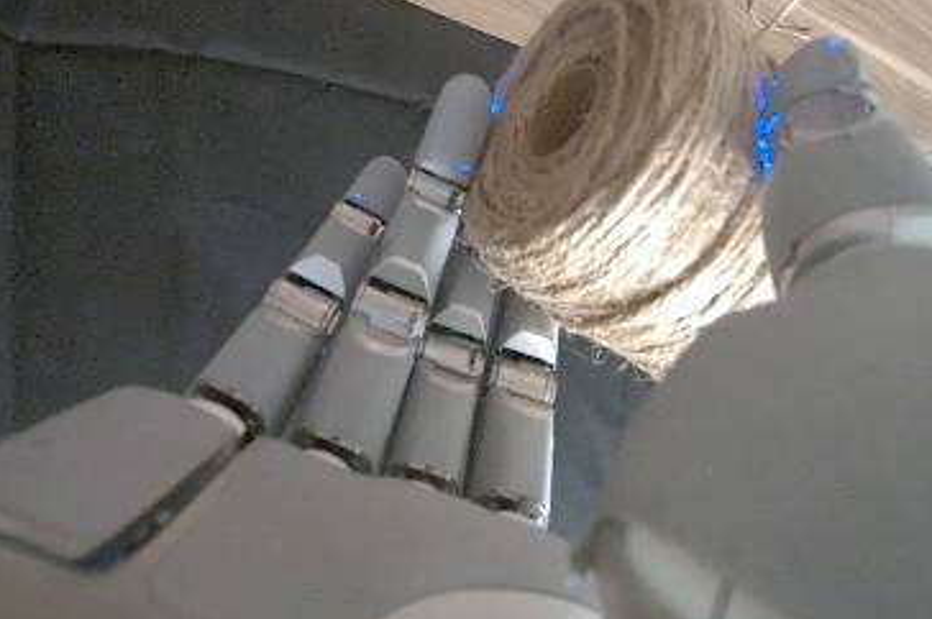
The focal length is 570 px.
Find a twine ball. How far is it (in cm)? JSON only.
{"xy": [613, 221], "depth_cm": 9.9}
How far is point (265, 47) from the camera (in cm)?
41.4
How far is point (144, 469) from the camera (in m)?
0.067
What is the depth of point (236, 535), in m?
0.064
